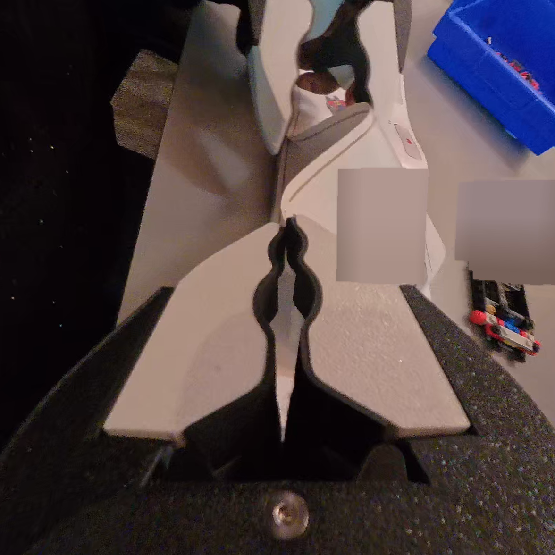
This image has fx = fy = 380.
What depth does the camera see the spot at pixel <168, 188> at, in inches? 8.4 in
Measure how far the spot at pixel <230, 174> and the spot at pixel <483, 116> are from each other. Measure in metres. 0.380 m
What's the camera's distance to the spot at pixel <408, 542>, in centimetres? 4.9 cm
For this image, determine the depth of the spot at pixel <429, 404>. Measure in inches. 2.7 in
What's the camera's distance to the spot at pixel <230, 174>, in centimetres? 23.5 cm
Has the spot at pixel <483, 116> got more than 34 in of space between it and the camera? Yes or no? No
